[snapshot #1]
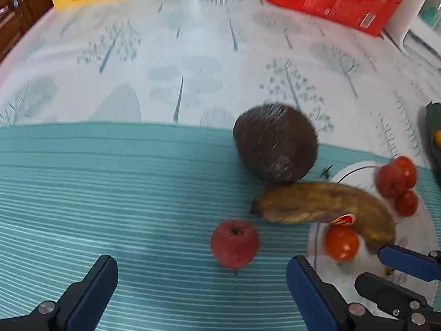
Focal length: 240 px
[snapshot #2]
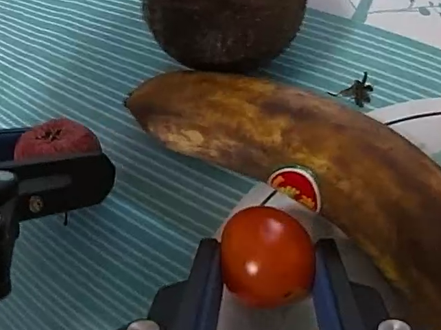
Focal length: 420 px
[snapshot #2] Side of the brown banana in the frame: right.
